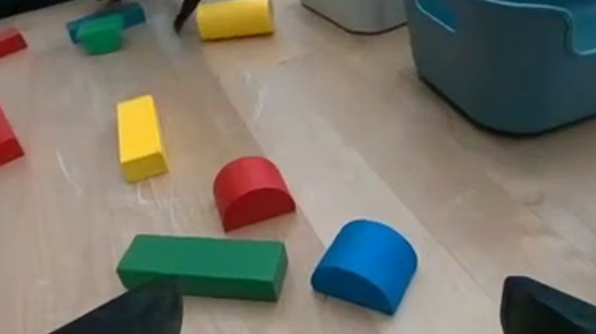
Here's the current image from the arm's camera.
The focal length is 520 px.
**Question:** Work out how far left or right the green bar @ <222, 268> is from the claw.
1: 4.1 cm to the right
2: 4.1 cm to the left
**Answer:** 2

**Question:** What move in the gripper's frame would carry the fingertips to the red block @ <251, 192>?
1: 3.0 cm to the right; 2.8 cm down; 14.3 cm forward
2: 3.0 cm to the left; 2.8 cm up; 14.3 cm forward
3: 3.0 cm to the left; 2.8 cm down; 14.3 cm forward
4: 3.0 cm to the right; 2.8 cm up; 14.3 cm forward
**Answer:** 3

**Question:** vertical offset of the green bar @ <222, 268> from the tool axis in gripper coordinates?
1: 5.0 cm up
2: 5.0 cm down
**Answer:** 2

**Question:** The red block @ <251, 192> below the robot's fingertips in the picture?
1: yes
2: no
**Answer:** 2

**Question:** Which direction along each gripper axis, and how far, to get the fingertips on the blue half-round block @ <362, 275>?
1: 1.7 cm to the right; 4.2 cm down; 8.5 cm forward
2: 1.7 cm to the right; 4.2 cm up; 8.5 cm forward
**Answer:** 1

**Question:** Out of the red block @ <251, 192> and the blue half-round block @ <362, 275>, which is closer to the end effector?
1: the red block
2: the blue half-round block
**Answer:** 2

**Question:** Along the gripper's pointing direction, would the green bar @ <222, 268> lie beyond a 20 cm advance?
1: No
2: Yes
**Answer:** 1

